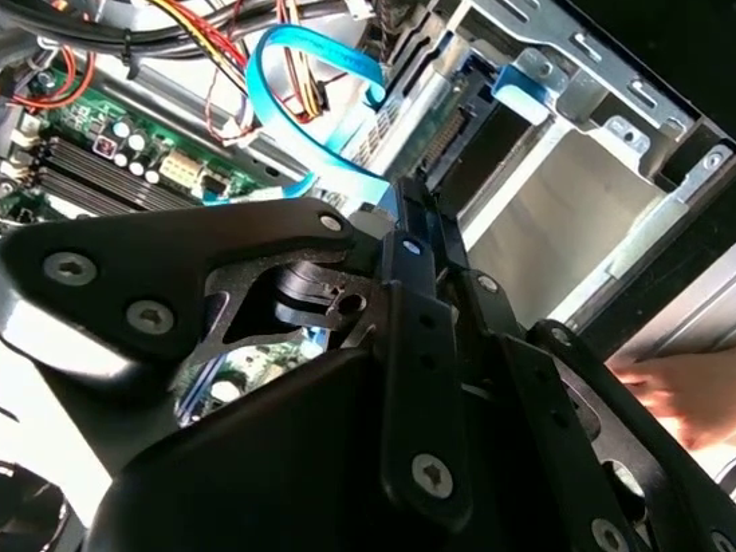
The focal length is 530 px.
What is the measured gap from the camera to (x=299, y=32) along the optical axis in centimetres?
17.4

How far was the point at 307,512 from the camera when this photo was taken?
64 millimetres

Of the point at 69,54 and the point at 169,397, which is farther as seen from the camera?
the point at 69,54

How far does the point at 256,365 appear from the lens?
391 millimetres

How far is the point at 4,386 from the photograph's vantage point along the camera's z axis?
2.95 inches

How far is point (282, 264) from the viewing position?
104 mm

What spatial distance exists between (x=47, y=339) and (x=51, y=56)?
0.819ft

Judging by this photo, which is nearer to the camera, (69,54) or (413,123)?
(413,123)

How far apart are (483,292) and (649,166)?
0.260 feet

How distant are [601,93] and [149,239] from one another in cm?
13.7

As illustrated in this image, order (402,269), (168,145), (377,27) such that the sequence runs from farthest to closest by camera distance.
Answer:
1. (168,145)
2. (377,27)
3. (402,269)

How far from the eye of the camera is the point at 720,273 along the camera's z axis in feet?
1.264

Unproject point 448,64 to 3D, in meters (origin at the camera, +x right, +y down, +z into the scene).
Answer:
(0.025, -0.066, 0.162)

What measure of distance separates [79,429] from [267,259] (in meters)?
0.041

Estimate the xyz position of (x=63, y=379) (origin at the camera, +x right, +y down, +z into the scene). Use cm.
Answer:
(-3.9, 1.3, 7.0)

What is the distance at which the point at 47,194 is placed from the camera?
1.022 ft

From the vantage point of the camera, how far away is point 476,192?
0.565 feet

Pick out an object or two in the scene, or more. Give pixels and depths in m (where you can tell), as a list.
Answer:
- disk (421, 102): 0.162 m
- blue flat cable (294, 35)
